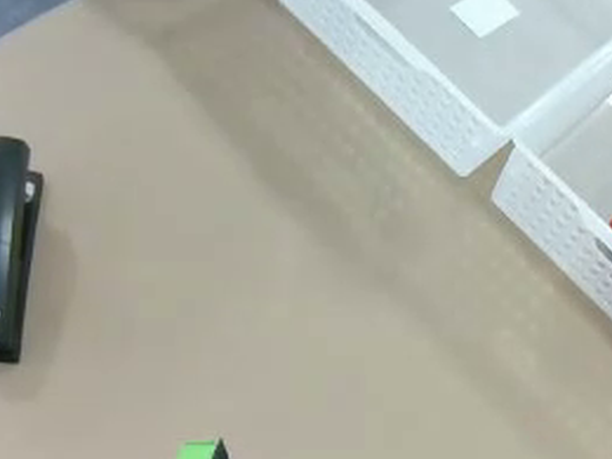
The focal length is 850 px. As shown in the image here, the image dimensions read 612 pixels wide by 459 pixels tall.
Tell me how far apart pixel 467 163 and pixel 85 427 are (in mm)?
291

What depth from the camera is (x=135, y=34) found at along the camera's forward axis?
0.575 m

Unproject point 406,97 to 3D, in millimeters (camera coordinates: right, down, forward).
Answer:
(65, -87, 555)

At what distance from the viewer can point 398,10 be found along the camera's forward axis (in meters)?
0.627

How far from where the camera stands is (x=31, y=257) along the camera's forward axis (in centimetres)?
48.9

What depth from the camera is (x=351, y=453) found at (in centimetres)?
47.0

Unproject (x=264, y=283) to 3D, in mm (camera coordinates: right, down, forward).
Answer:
(-25, 32, 509)

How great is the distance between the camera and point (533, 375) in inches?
20.10

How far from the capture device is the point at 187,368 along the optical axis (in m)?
0.476

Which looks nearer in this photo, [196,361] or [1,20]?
[196,361]

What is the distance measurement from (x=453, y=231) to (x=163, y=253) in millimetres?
185

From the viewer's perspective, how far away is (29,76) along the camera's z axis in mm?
545

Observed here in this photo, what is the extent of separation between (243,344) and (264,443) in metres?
0.059

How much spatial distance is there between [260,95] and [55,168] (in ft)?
0.477

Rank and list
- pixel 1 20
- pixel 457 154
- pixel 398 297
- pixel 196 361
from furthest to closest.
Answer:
pixel 1 20, pixel 457 154, pixel 398 297, pixel 196 361

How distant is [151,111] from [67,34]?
8.8cm

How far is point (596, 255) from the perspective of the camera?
504 millimetres

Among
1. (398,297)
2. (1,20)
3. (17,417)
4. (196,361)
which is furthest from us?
(1,20)

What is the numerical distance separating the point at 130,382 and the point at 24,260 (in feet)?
0.302

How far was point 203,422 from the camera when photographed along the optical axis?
0.464 meters

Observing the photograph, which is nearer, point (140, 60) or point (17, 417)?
point (17, 417)

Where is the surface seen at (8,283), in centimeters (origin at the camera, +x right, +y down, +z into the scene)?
(-15.9, 2.9, 43.6)
